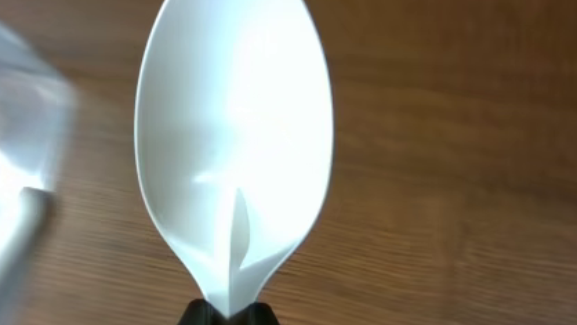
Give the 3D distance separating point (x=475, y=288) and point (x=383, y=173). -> approx. 2.4 in
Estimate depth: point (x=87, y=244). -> approx. 8.7 in
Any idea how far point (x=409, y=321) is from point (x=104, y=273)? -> approx. 5.8 in
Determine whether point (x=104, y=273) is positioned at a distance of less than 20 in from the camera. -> yes
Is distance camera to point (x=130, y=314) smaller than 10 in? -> yes
